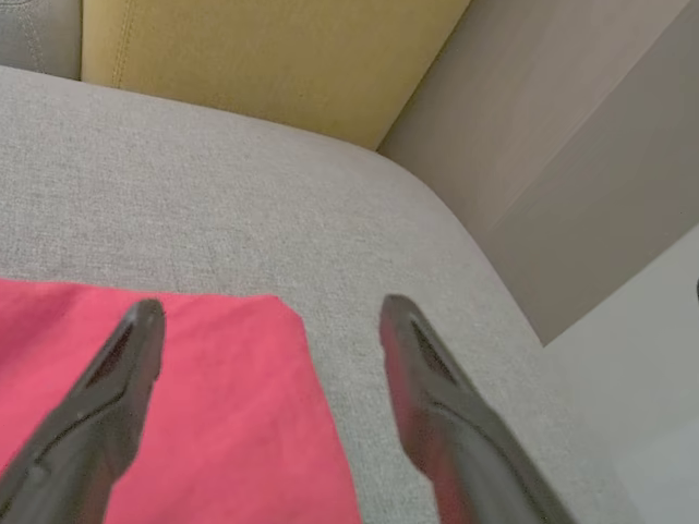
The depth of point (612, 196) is 0.434 metres.
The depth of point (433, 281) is 0.343 metres.
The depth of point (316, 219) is 0.327 metres.
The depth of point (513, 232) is 0.438 metres.
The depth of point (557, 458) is 0.290 metres.
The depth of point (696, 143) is 0.417 metres.
